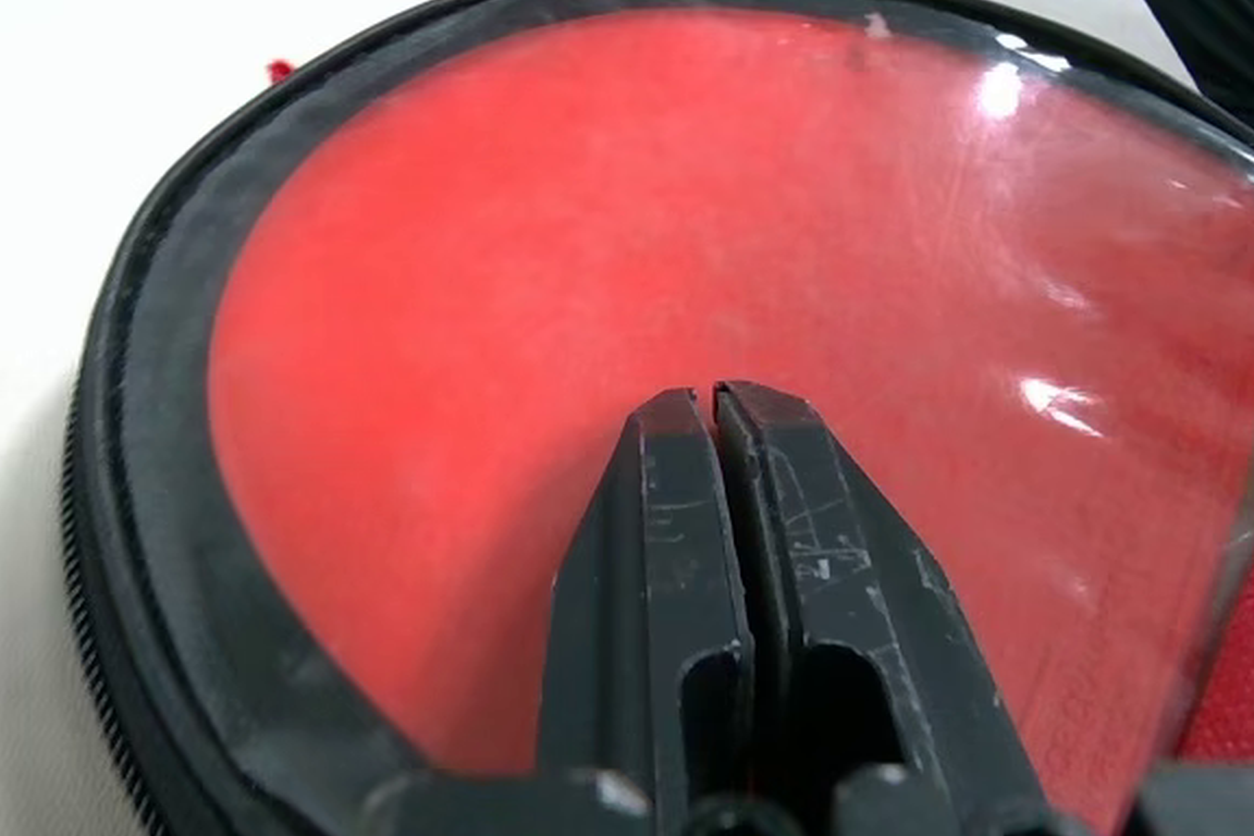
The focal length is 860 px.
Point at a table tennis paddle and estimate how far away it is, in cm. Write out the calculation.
Pixel: (641, 297)
Endpoints: (214, 352), (1248, 452)
Apparent size = sqrt((1248 - 214)^2 + (452 - 352)^2) = 1039 px
Real size ≈ 13.7 cm
Distance from the camera = focal length * real size / apparent size = 860 * 13.7 / 1039 = 11.3 cm
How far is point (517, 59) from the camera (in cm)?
15.2
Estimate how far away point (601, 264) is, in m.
0.13
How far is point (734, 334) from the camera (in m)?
0.12
